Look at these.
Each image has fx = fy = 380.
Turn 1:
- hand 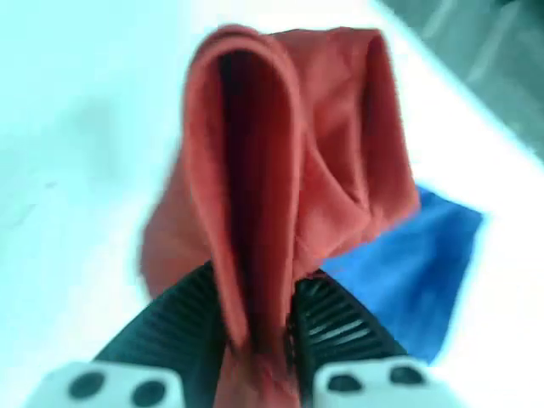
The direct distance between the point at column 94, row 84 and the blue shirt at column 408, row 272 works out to 10.6 in.
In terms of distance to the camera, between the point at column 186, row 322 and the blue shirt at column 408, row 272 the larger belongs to the blue shirt at column 408, row 272.
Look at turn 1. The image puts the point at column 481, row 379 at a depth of 15.0 in.
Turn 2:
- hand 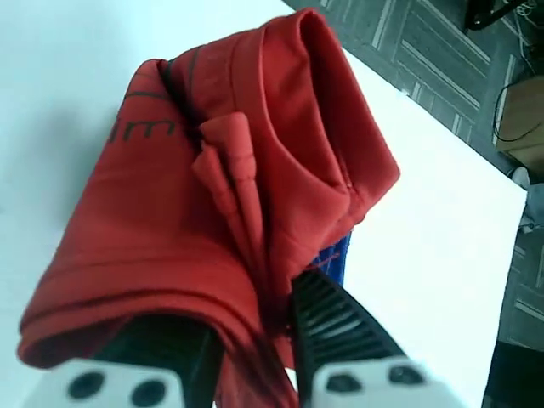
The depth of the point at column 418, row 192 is 15.7 in.
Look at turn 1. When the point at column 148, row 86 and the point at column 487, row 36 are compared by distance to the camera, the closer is the point at column 148, row 86.
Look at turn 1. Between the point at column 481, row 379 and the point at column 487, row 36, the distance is 55.5 in.
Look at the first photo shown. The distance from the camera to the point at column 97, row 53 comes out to 10.9 in.
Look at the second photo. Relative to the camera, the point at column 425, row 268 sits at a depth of 15.5 in.
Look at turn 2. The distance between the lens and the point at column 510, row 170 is 68.4 in.
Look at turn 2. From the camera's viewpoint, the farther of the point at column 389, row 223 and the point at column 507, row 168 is the point at column 507, row 168.
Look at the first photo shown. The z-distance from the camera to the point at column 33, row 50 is 10.4 in.
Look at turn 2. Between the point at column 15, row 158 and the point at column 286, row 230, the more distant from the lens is the point at column 15, row 158.
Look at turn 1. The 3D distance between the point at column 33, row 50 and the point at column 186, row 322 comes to 10.3 in.
